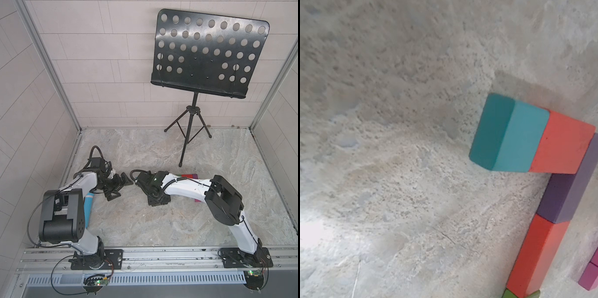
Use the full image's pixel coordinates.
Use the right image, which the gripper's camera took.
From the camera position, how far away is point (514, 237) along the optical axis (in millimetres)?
198

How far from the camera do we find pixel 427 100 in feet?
0.36

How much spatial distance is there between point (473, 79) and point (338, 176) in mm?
64

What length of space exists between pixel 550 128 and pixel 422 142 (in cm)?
6.8

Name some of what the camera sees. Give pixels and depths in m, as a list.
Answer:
- teal block [510, 141]: 0.130 m
- purple block [565, 191]: 0.193 m
- red square [561, 143]: 0.161 m
- long red block [537, 256]: 0.203 m

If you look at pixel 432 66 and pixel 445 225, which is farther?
pixel 445 225

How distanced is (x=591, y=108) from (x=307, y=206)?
18.6 centimetres

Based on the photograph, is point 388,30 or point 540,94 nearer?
point 388,30

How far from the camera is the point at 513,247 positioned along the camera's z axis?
202mm

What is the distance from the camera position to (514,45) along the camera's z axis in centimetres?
13.2

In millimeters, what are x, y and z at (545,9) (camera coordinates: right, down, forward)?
(41, -56, 138)

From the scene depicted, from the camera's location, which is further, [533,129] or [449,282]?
[449,282]

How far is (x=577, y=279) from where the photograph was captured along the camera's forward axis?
0.36 m

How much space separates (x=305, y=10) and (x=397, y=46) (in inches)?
1.11

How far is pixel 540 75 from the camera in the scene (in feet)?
0.50

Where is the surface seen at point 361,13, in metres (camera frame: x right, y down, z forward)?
(-0.025, -0.035, 0.084)

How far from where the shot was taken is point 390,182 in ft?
0.36

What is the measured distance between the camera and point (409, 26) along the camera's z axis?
0.10 m
